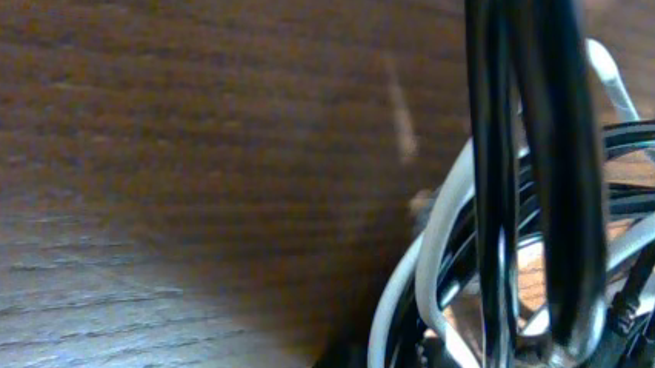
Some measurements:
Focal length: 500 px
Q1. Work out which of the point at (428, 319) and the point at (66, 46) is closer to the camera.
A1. the point at (66, 46)

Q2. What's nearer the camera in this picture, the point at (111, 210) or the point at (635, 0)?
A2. the point at (111, 210)

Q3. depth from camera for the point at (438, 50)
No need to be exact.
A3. 7 cm

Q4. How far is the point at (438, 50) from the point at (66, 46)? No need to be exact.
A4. 5 cm

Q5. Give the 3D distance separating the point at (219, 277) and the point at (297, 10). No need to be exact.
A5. 4 cm

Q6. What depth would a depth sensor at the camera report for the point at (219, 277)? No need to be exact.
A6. 8 cm

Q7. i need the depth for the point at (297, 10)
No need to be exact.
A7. 6 cm

